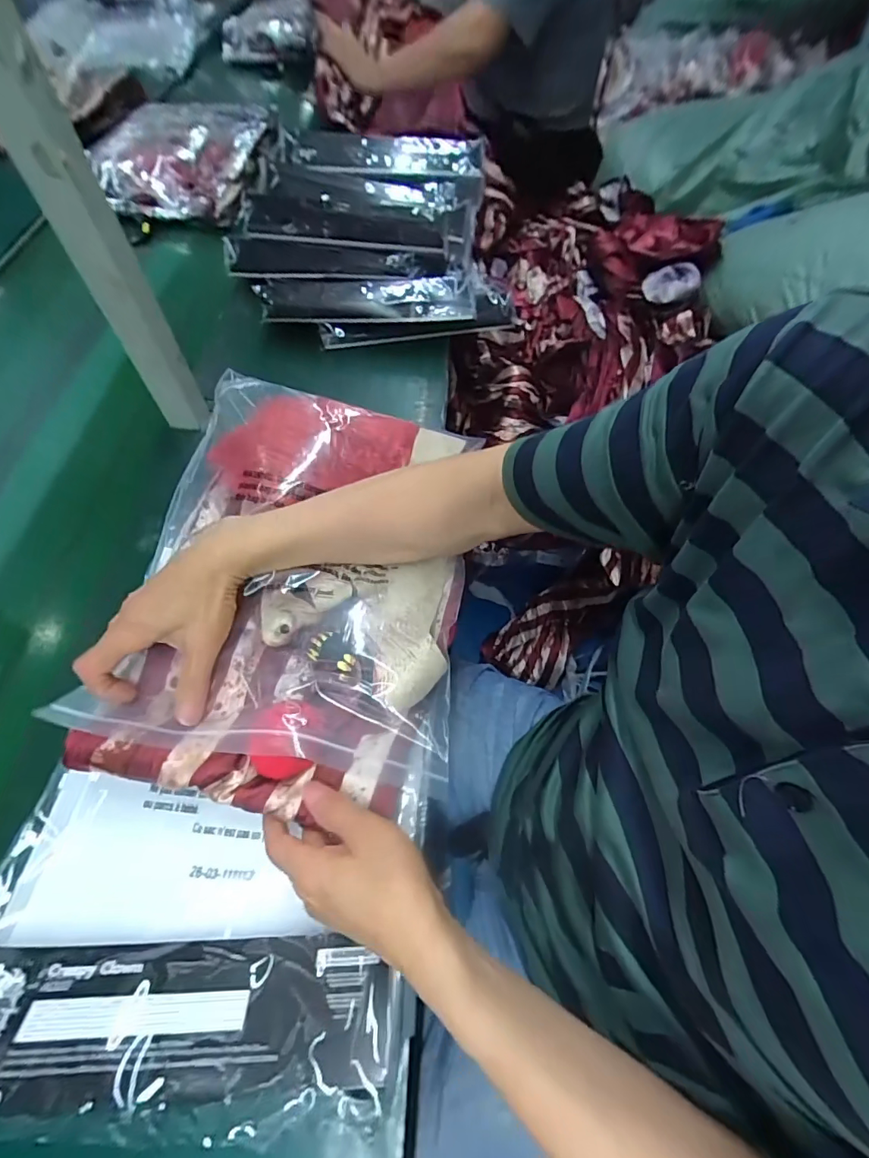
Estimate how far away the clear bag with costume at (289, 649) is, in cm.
41.8
